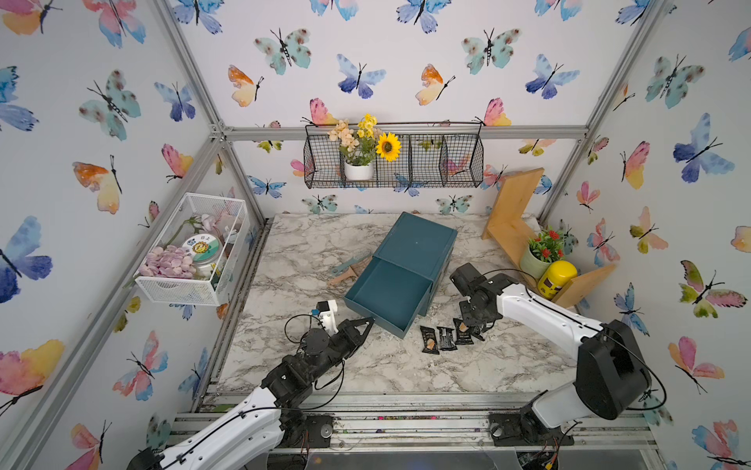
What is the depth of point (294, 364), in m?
0.613
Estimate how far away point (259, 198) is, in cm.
117.8
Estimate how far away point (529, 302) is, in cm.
55.4
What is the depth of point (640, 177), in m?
0.771
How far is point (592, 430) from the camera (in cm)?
76.4
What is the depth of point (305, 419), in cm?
68.1
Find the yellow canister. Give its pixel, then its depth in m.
(559, 273), 0.842 m
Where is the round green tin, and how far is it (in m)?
(205, 248), 0.666 m
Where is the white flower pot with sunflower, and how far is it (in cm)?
(364, 141), 87.5 cm
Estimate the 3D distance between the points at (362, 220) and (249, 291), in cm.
50.3
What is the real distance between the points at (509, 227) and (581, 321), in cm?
66.4
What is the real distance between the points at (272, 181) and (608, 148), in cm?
114.1
